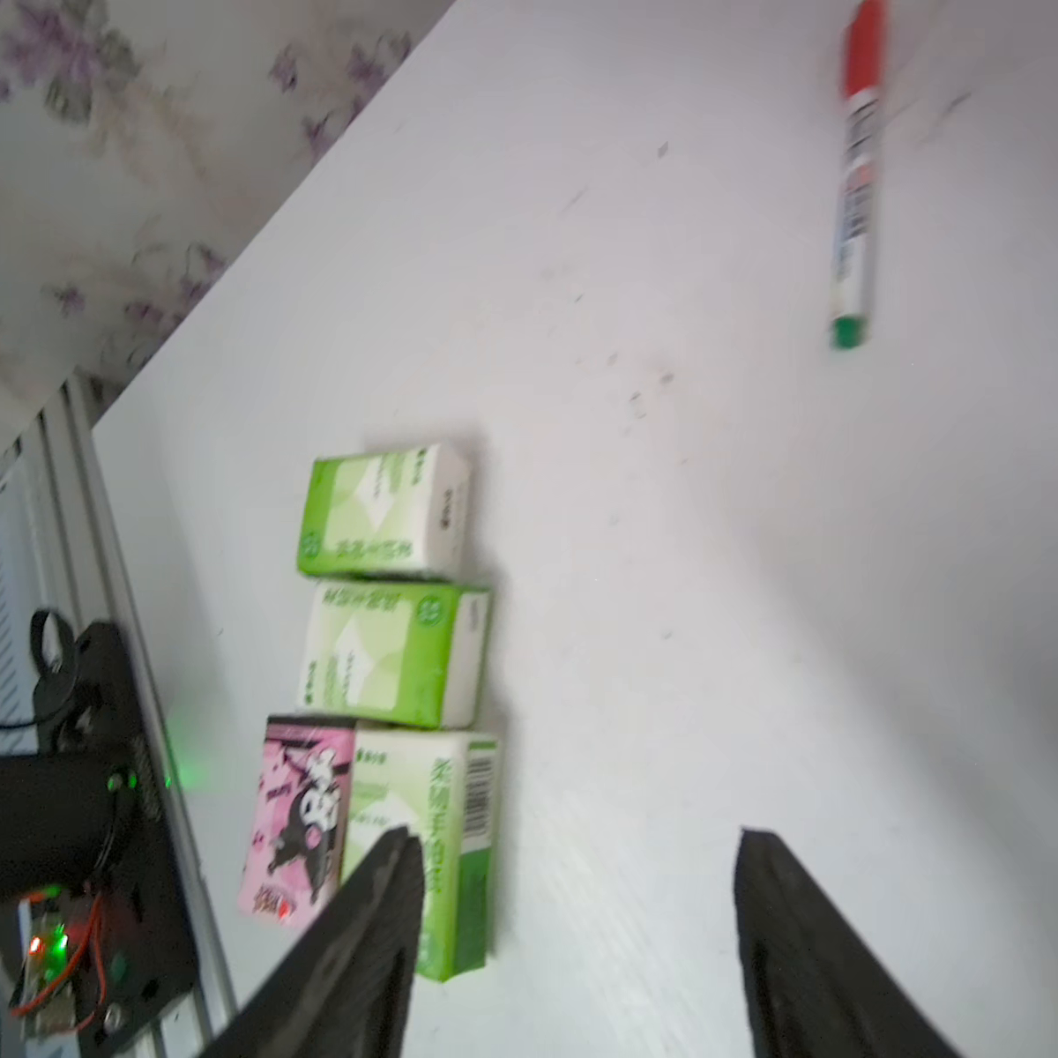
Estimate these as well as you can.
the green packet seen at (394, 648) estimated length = 7.7 cm
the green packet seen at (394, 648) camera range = 23.4 cm
